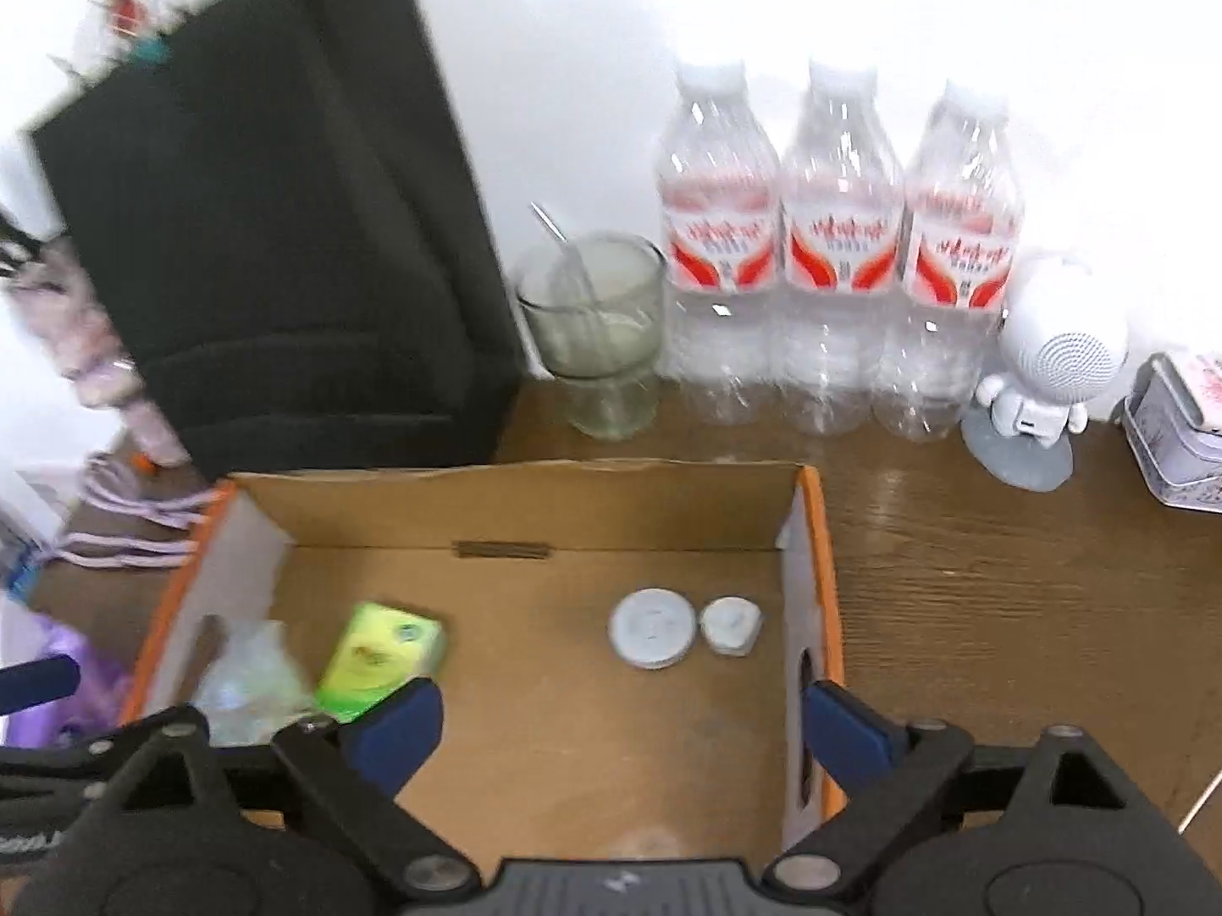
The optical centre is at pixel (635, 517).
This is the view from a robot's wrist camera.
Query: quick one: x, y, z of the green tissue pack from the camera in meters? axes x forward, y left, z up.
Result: (0.300, 0.125, -0.057)
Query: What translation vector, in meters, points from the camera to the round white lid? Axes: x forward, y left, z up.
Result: (0.300, -0.013, -0.042)
